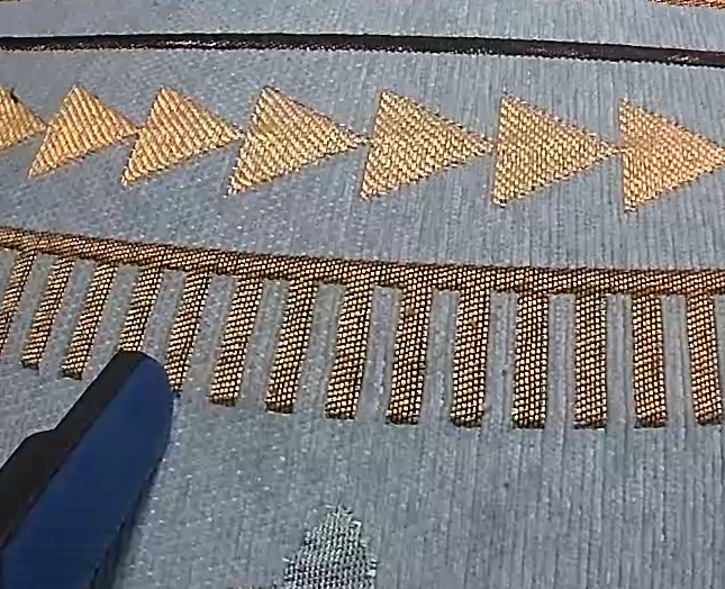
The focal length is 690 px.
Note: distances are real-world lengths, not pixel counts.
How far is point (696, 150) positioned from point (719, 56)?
3.3 centimetres

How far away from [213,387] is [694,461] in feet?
0.28

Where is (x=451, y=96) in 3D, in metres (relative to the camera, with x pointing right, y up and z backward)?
(0.019, 0.044, -0.148)

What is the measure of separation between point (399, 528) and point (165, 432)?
44 millimetres

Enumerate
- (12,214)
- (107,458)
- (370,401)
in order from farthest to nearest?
(12,214) → (370,401) → (107,458)

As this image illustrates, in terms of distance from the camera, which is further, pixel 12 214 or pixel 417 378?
pixel 12 214

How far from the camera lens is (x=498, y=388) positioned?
0.12 metres

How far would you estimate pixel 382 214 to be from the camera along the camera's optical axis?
0.448 feet

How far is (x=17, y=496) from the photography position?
79mm

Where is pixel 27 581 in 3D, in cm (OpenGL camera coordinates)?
(-4.2, -3.7, -7.3)

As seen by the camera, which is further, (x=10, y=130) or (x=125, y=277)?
(x=10, y=130)

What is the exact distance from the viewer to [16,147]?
0.16 meters

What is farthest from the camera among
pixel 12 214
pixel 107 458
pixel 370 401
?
pixel 12 214

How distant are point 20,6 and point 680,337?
0.20 metres

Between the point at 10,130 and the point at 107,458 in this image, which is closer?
the point at 107,458

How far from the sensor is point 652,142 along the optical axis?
13.7cm

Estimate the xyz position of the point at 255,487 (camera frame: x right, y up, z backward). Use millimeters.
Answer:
(-19, -34, -116)

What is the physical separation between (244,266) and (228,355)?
0.02 metres

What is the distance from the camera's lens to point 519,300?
0.411 feet

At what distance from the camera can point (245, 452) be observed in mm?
119

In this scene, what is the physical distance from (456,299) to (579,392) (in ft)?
0.09

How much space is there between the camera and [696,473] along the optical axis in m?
0.11

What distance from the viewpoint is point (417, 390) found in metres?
0.12
